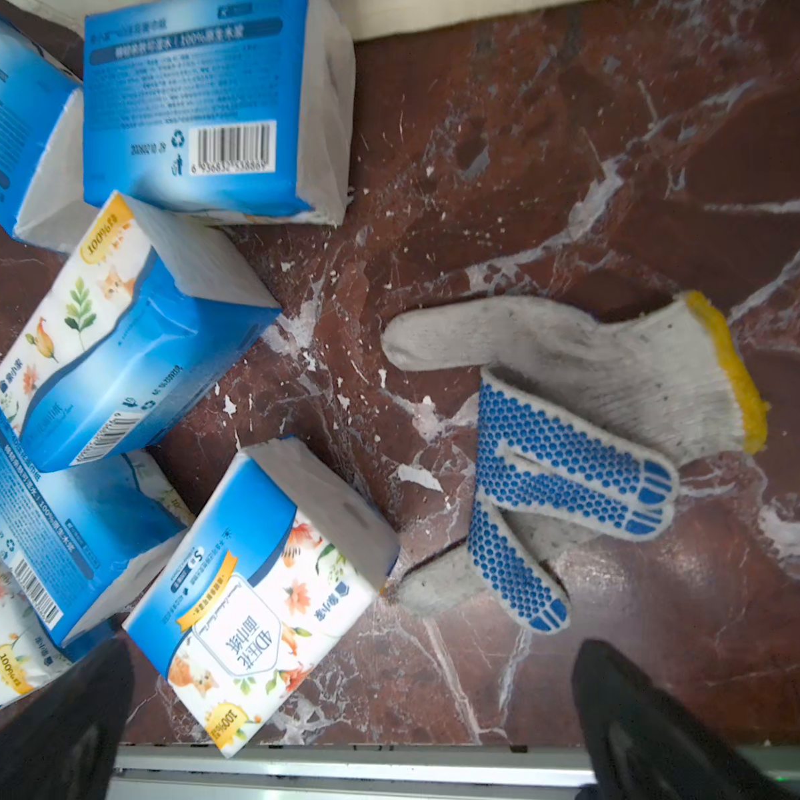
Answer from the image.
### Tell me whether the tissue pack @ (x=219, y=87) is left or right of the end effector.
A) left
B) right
A

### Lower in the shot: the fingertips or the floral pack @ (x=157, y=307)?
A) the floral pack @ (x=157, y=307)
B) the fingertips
B

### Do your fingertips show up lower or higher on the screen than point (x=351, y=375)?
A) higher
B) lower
B

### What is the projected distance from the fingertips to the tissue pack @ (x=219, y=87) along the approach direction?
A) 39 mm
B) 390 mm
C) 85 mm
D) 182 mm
D

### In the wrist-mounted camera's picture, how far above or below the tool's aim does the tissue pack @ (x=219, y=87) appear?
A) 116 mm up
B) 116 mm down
A

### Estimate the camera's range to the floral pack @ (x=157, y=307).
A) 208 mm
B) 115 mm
A

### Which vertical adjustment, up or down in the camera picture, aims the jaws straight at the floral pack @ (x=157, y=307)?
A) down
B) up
B

